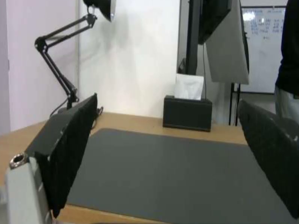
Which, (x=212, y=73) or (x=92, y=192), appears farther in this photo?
(x=212, y=73)

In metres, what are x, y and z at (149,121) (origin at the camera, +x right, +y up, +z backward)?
(0.000, -0.033, -0.842)

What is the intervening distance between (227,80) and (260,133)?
2.07 m

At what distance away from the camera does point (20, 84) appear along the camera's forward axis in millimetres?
1000

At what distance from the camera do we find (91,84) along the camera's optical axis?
96.7 centimetres

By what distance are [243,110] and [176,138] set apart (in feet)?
1.71

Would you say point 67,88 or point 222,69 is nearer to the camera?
point 67,88

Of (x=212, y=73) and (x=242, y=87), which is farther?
(x=242, y=87)

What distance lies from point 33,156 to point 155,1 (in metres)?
0.89

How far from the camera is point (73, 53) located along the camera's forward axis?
931 millimetres

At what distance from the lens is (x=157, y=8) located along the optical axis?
2.841ft

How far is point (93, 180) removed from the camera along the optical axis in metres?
0.37

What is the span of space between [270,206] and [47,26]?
1.07m

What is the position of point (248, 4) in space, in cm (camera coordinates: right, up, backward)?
(150.3, 122.4, -270.3)

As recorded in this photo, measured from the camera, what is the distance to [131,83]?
928 mm

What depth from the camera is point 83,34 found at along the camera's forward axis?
3.098 feet

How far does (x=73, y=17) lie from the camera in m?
0.91
